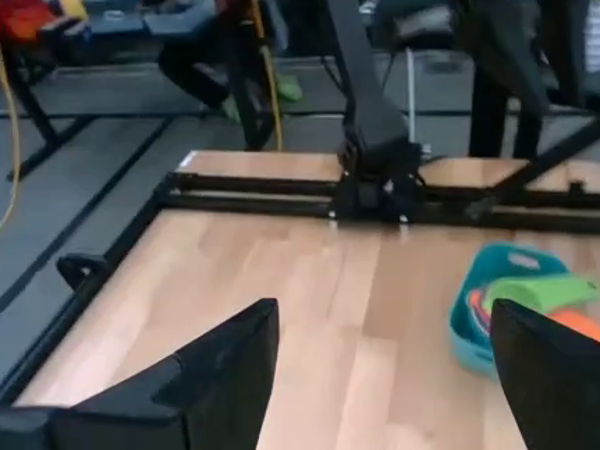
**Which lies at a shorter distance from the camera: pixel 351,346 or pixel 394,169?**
Pretty sure it's pixel 351,346.

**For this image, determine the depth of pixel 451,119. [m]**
The camera is 2.698 metres from pixel 451,119.

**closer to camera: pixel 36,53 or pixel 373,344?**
I'd say pixel 373,344.

